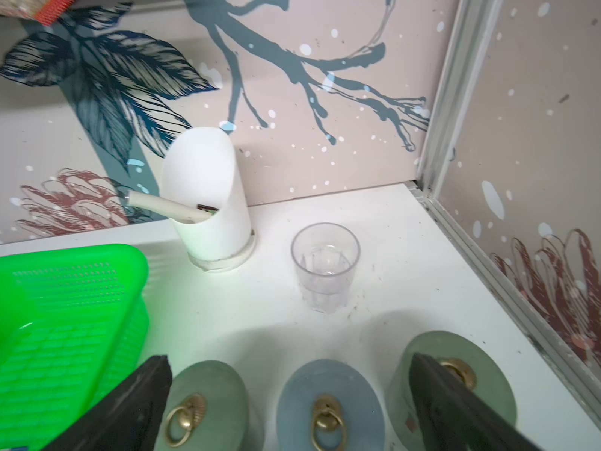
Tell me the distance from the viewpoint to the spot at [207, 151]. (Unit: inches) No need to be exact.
Looks like 15 in.
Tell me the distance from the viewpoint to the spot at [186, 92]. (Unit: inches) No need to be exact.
Looks like 17 in.
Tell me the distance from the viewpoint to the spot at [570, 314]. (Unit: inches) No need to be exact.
Looks like 14 in.
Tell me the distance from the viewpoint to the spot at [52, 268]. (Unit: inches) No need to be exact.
Looks like 12 in.
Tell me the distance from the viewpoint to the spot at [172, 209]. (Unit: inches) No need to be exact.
Looks like 13 in.
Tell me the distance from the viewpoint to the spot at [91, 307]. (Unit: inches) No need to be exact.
Looks like 13 in.
